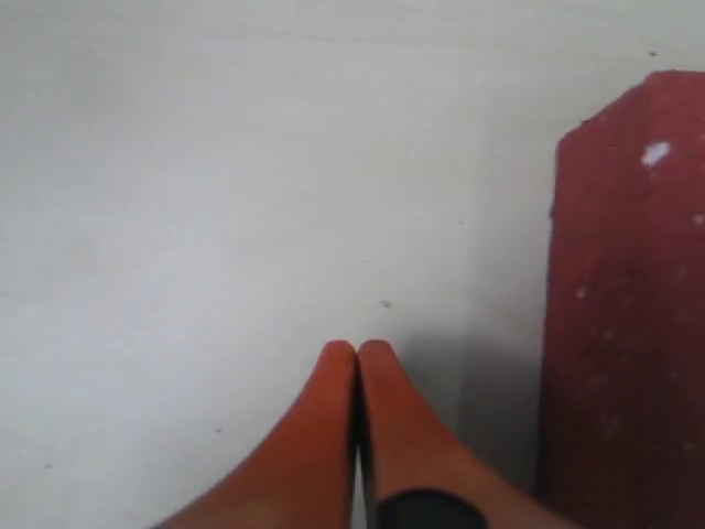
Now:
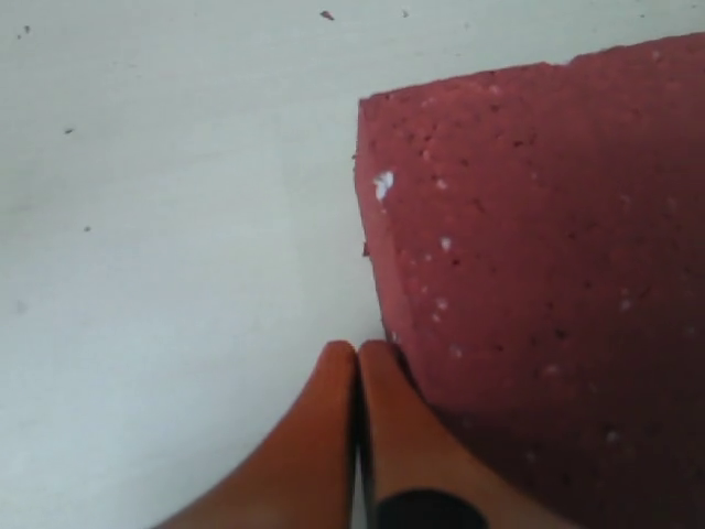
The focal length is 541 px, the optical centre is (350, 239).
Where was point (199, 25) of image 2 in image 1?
out of view
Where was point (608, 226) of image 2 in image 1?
out of view
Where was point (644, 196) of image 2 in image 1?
out of view
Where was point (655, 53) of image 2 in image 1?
out of view
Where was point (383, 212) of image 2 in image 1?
moved
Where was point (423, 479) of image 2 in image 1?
on the gripper
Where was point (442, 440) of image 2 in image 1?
on the gripper
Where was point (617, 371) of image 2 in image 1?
out of view
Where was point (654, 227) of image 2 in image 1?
out of view
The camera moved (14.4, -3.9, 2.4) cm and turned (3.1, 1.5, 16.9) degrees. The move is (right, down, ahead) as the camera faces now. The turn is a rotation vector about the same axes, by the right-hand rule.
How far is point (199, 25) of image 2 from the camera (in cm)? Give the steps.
Same point in image 1: out of view, so can't triangulate
Depth by eye ≈ 16.3 cm
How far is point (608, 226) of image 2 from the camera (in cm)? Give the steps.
Same point in image 1: out of view, so can't triangulate
Depth by eye ≈ 10.2 cm
